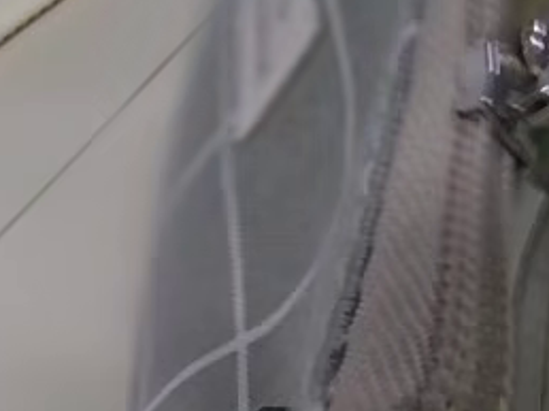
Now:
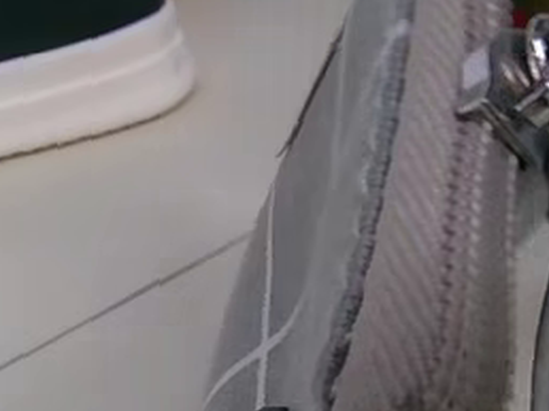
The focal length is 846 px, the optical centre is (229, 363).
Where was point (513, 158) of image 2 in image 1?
on the gripper
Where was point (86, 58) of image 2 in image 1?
out of view
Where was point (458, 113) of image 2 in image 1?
on the gripper
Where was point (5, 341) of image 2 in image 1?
[64, 146]
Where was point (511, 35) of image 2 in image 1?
on the gripper
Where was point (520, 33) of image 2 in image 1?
on the gripper
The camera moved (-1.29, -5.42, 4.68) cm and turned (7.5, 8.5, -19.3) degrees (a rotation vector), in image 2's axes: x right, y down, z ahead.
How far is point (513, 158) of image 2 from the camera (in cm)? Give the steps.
Match in image 1: it moves with the camera, so can't triangulate
Depth by eye ≈ 6.8 cm
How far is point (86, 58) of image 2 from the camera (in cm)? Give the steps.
Match in image 1: out of view, so can't triangulate
Depth by eye ≈ 34.1 cm
